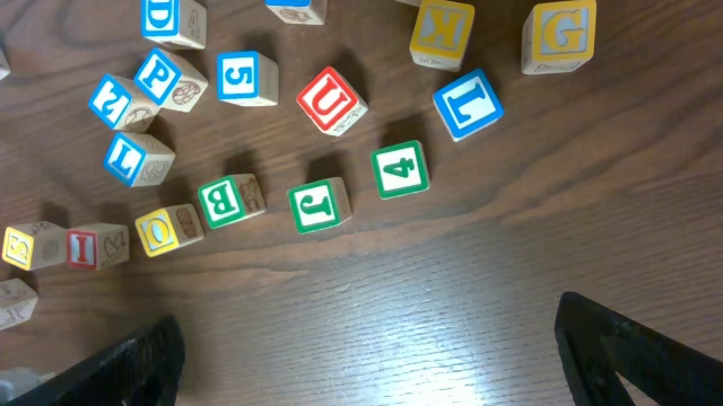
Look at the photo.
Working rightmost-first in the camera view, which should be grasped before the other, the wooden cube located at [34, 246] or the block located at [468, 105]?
the block
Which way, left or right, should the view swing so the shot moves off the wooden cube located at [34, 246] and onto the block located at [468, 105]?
right
